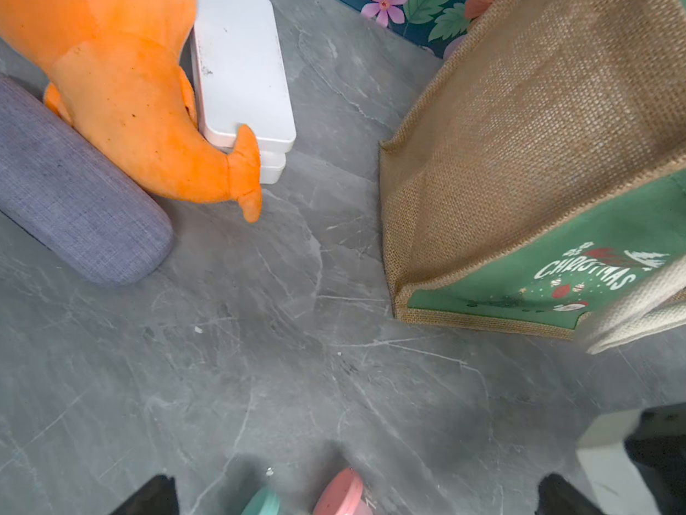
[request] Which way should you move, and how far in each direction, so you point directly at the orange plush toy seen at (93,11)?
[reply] left 15.9 centimetres / up 12.4 centimetres
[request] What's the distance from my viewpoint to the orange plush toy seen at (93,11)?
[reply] 21.6 centimetres
